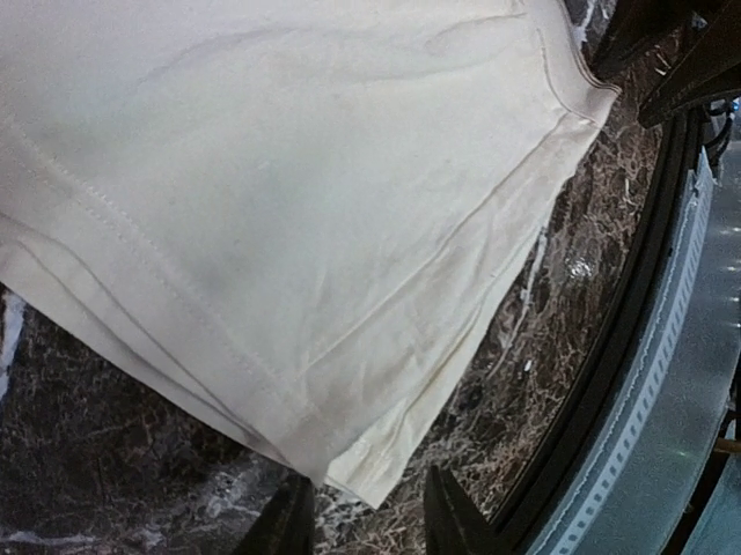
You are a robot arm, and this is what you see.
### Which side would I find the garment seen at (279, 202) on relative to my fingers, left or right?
left

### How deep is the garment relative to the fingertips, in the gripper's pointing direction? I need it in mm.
39

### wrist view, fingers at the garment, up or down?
up

